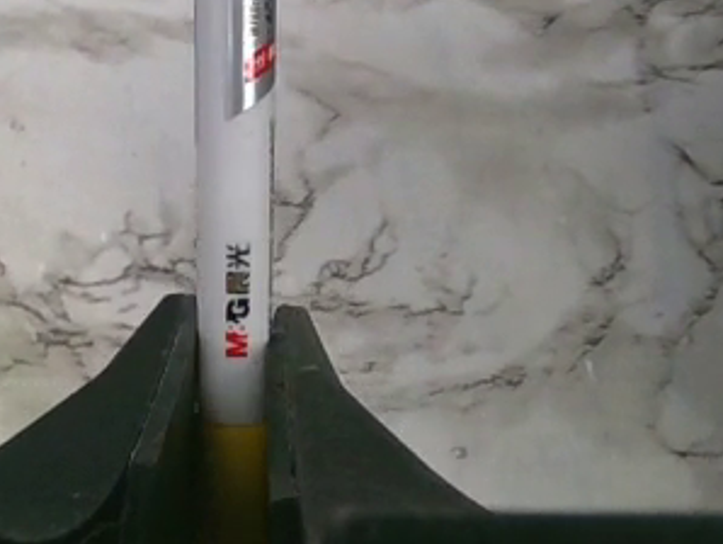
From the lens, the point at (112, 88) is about 26 cm away.
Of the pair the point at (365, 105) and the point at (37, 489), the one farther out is the point at (365, 105).
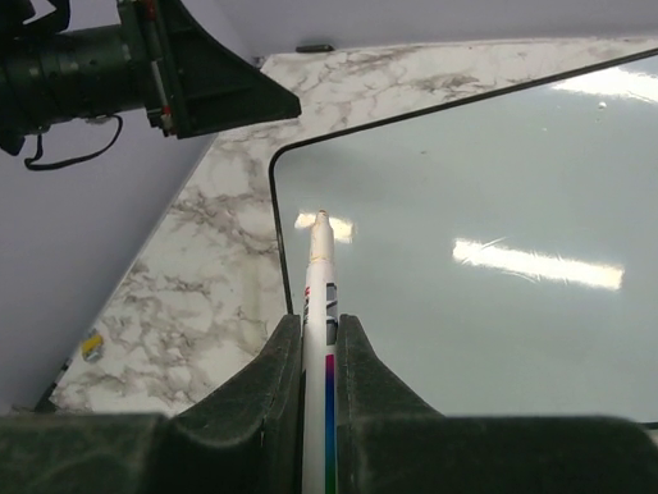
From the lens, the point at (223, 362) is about 63 cm away.
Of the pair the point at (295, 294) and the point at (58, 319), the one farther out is the point at (58, 319).
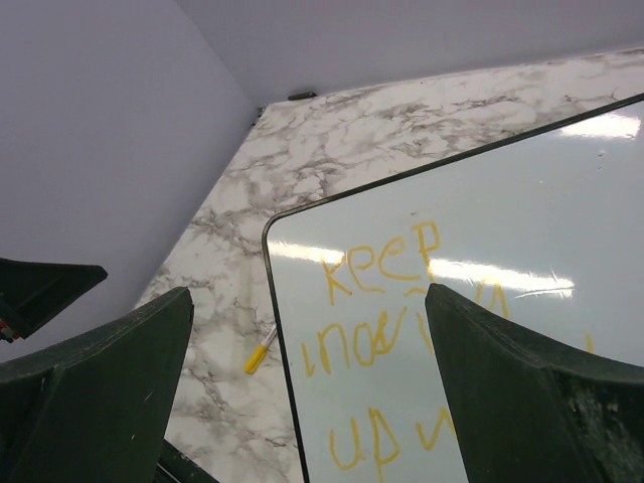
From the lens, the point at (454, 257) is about 33 cm away.
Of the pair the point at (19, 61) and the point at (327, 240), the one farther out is the point at (19, 61).
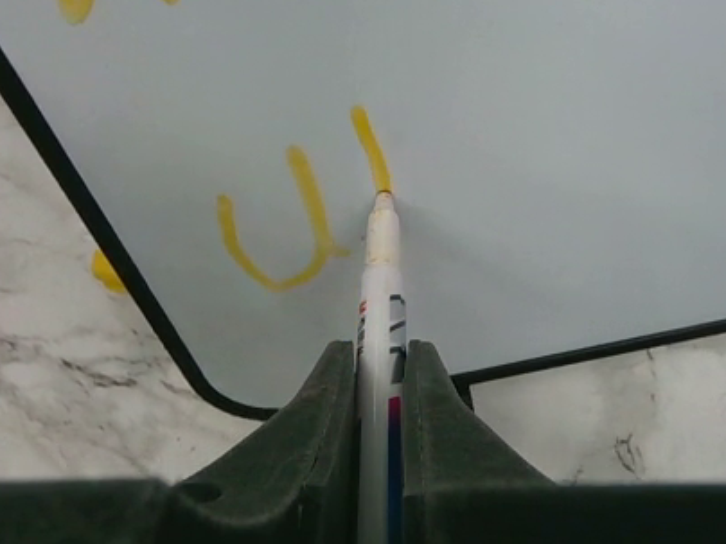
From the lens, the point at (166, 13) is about 15 cm away.
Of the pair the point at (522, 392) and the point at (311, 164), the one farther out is the point at (522, 392).
